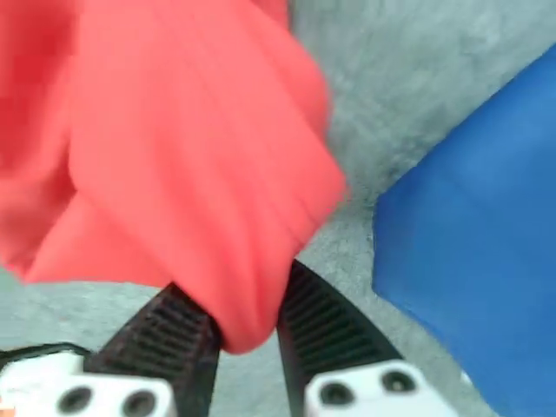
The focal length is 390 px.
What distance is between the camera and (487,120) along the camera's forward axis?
5.08 inches

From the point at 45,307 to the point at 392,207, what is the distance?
0.649 ft

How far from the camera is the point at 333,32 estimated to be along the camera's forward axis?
13.2cm

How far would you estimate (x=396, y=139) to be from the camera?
148mm

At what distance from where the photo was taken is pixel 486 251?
0.430 feet

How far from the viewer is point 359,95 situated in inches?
5.56

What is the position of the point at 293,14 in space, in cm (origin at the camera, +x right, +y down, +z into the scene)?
(0.7, -6.2, 12.9)

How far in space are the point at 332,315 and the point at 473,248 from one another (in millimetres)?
62

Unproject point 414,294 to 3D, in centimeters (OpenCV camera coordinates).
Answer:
(5.0, 3.2, 14.0)

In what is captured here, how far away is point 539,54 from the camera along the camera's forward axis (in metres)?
0.128

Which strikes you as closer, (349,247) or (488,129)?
(488,129)

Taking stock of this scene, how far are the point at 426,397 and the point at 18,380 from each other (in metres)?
0.246

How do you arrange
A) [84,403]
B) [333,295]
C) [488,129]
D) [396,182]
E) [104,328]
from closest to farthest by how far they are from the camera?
[84,403]
[333,295]
[488,129]
[396,182]
[104,328]

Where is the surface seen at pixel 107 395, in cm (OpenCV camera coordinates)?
(-3.0, 3.5, 7.2)

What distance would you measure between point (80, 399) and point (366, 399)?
5.3 cm

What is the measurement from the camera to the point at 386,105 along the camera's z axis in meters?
0.142

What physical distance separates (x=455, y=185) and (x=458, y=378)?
0.458ft

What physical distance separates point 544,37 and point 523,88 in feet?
0.059

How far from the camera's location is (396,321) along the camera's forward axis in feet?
0.648

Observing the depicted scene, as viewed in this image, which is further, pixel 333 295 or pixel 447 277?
pixel 447 277

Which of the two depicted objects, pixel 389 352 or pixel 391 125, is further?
pixel 391 125

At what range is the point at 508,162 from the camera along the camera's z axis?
0.121 m

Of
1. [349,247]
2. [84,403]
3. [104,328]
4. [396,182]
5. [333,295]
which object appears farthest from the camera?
[104,328]
